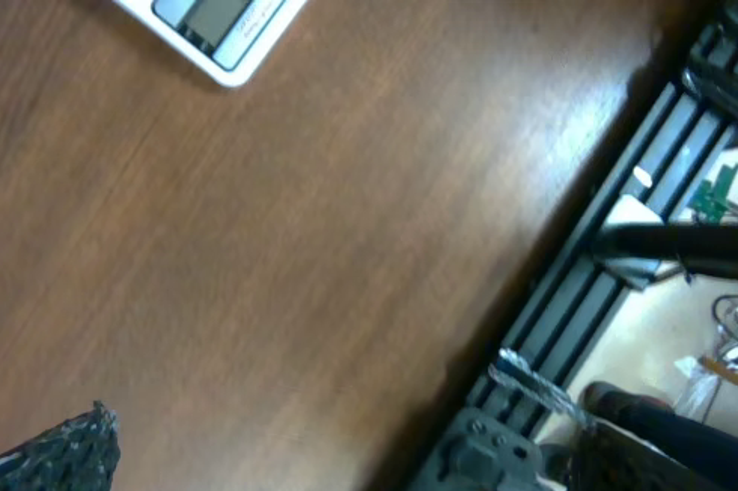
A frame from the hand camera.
How far must you still advance to be level with the scale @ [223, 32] in millimetres? No need to be exact.
245 mm forward.
For a straight-on approach to the scale, what lateral and vertical repositioning does the gripper need first in millimetres? No need to be exact.
Adjust 76 mm to the left and 73 mm up.
